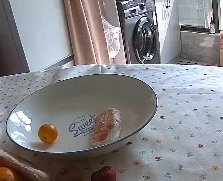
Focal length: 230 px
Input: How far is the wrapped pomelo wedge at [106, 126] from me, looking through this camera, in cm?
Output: 26.7
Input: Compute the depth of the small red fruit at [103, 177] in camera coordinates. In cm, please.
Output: 20.4
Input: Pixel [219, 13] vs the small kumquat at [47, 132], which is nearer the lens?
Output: small kumquat at [47, 132]
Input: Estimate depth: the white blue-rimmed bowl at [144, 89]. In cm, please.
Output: 32.9
